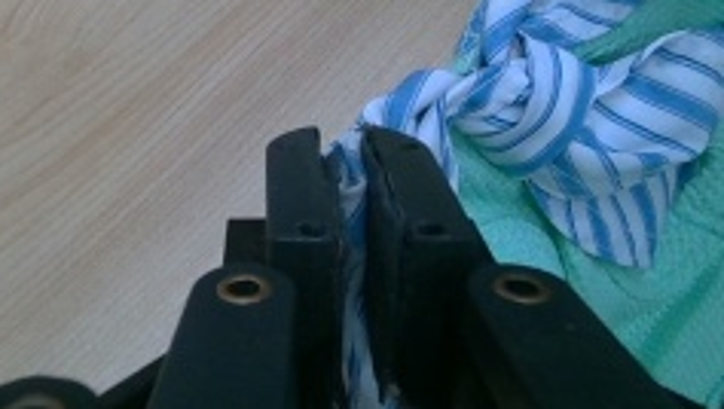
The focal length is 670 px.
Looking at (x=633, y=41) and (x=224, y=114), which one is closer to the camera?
(x=633, y=41)

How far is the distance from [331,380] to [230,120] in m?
0.145

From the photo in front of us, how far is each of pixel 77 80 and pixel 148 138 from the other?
3.4cm

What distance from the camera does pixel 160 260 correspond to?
193mm

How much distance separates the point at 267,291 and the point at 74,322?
13.5 centimetres

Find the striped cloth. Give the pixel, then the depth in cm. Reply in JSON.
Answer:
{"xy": [554, 93], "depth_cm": 13.3}

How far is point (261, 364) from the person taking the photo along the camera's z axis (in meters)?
0.062

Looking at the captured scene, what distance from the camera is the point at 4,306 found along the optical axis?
183 mm

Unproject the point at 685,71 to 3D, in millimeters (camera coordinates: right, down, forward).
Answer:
(64, -27, 141)

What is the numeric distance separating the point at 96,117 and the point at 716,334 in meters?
0.194

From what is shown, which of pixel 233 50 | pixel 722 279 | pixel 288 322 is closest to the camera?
pixel 288 322

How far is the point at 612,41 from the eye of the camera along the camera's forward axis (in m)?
0.144

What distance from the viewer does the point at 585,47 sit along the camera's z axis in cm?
14.2

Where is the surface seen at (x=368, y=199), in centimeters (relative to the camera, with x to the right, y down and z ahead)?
(0.0, -0.1, 9.6)

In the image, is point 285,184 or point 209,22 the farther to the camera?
point 209,22

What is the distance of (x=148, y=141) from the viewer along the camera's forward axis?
20.6 centimetres

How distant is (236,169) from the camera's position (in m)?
0.206

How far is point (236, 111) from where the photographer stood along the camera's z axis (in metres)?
0.213
